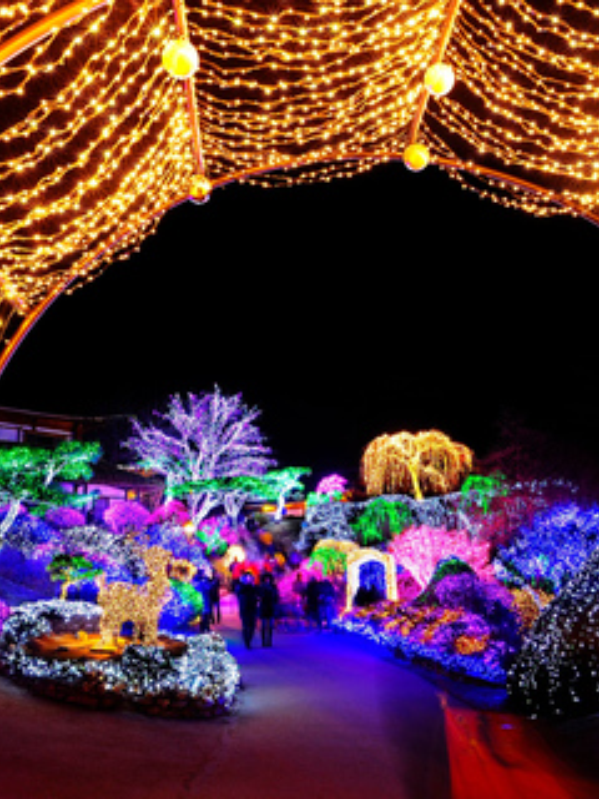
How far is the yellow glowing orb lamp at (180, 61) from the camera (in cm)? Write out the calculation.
Edge pixels: (180, 38), (180, 79)
Physical size ≈ 18.9 cm
Size in the image = 79 - 38 = 41 px
Focal length ≈ 650 px
Distance = focal length · physical size / size in the image = 650 · 18.9 / 41 = 299.6 cm
